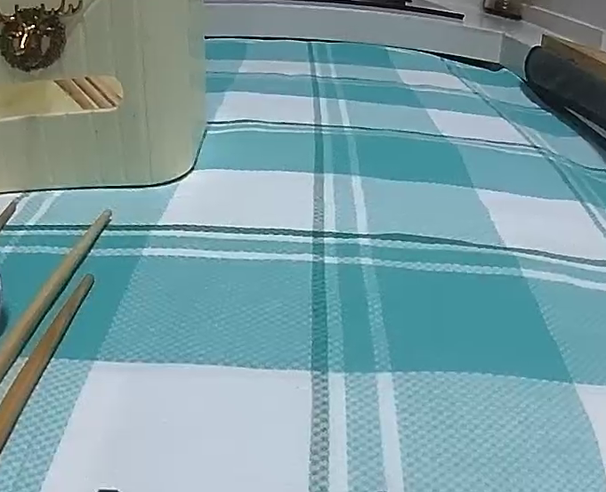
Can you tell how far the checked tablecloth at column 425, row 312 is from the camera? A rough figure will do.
Roughly 22 cm
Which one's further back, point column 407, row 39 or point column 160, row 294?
Point column 407, row 39
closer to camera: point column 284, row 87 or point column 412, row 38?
Point column 284, row 87
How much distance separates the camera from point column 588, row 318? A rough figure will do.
Roughly 22 cm
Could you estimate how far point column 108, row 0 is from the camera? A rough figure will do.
Roughly 25 cm
